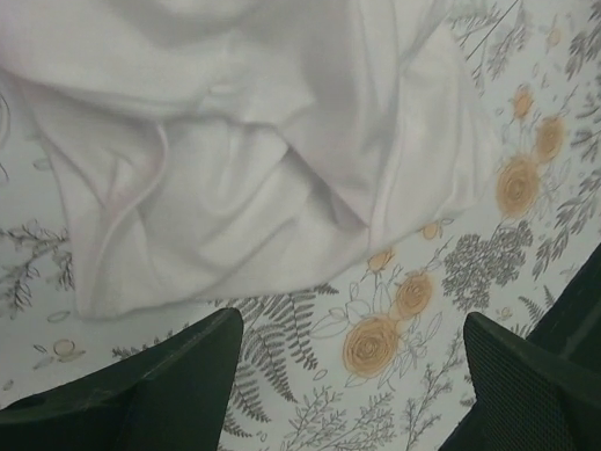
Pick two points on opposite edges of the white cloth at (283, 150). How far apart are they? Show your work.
Real size ≈ 23.9 cm
Endpoints: (46, 150), (495, 150)
Apparent size = 495 - 46 = 449 px
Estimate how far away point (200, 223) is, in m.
0.208
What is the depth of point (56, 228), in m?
0.180
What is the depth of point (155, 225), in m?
0.198
